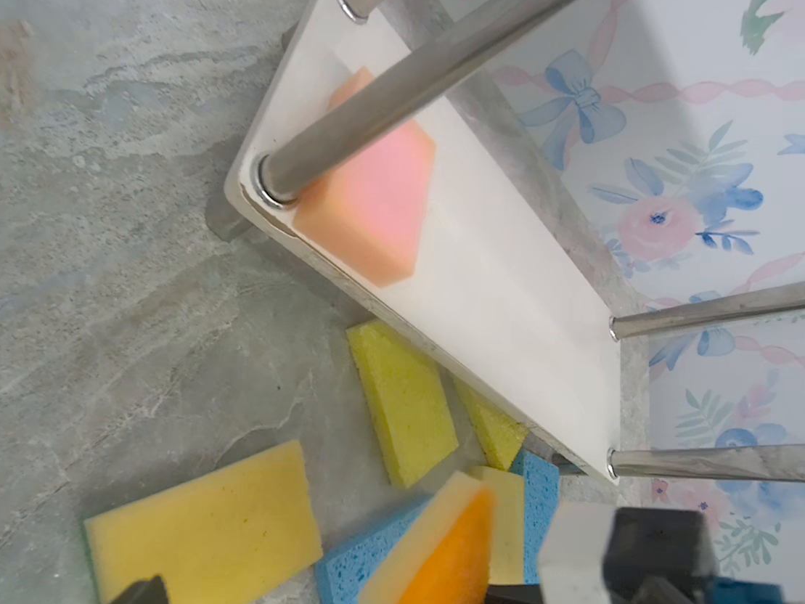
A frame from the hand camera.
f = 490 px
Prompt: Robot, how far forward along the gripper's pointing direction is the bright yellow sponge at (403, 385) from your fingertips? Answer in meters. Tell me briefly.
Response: The bright yellow sponge at (403, 385) is 0.258 m ahead.

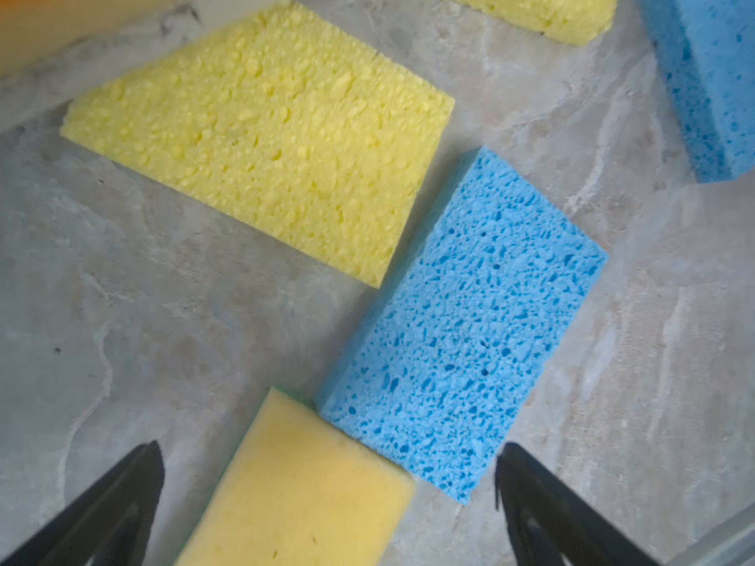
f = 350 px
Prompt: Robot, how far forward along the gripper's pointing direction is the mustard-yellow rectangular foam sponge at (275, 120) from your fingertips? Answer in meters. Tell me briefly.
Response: The mustard-yellow rectangular foam sponge at (275, 120) is 0.071 m ahead.

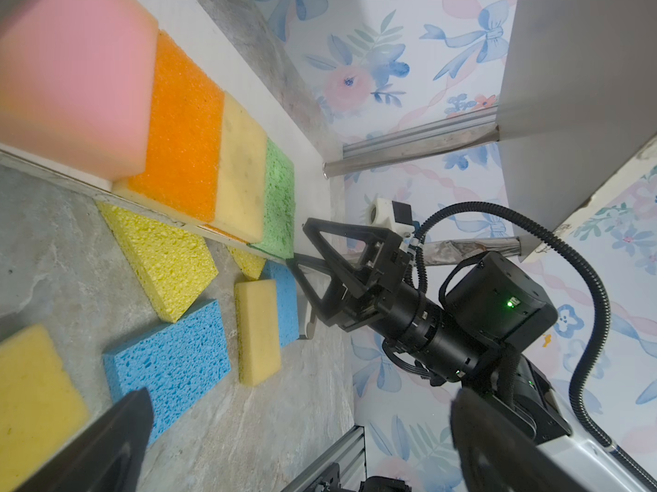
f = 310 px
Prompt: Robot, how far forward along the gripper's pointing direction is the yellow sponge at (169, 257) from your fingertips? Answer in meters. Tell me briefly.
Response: The yellow sponge at (169, 257) is 0.180 m ahead.

